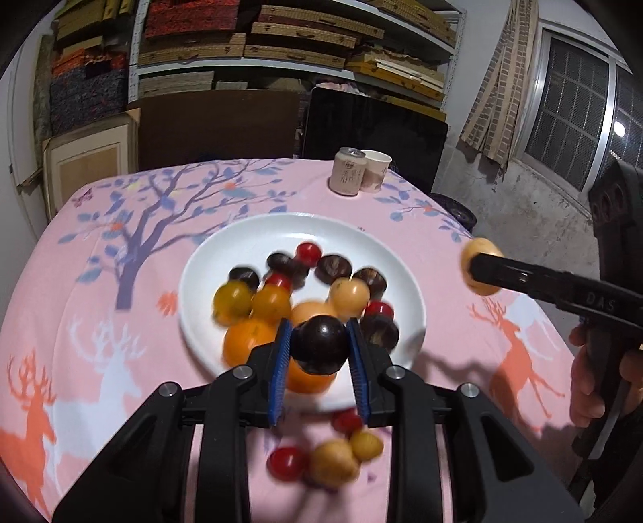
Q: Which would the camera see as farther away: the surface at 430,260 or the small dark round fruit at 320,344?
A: The surface at 430,260 is deeper.
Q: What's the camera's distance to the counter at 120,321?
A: I'd say 7.8 inches.
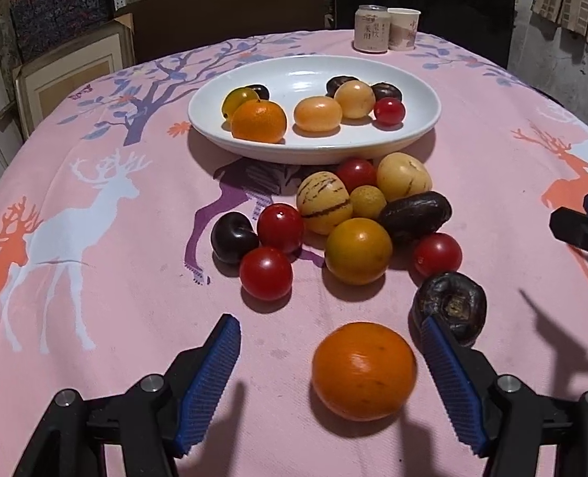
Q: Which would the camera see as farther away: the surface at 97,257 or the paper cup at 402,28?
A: The paper cup at 402,28 is deeper.
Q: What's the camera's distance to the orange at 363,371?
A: I'd say 4.4 inches.
